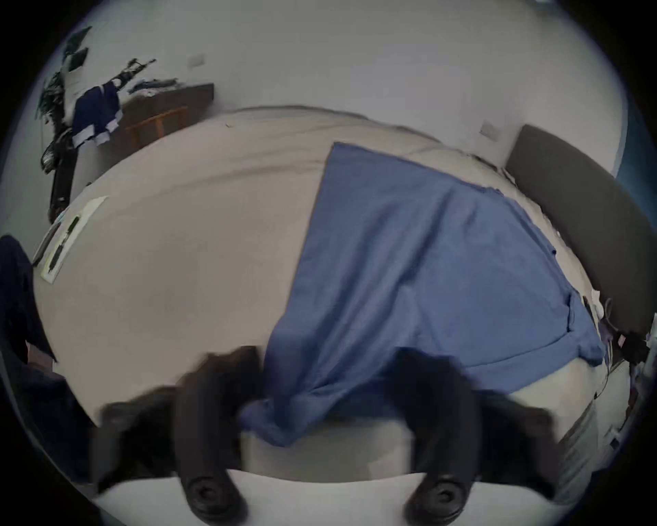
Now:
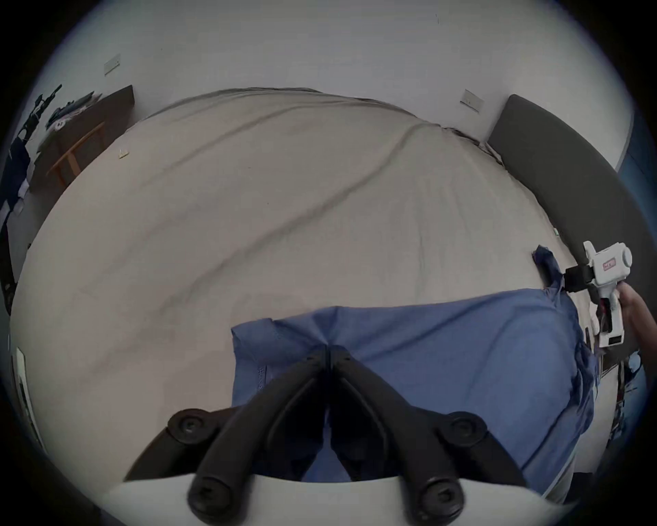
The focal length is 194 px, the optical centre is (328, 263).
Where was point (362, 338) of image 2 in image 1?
[392, 184]
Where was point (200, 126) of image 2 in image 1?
[291, 121]
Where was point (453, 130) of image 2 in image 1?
[474, 156]
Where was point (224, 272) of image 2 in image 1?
[332, 161]
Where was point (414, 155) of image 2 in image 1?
[429, 156]
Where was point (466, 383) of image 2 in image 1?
[450, 217]
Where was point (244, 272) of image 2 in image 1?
[341, 163]
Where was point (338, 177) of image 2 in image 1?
[381, 152]
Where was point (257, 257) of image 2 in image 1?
[346, 161]
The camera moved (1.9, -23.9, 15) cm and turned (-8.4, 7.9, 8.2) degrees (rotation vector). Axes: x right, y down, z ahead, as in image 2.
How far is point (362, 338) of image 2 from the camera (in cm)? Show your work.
Match in image 1: (392, 184)
Lens distortion: too large to triangulate
Depth ≈ 13.4 cm
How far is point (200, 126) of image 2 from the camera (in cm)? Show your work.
Match in image 1: (291, 121)
Lens distortion: too large to triangulate
Depth ≈ 32.6 cm
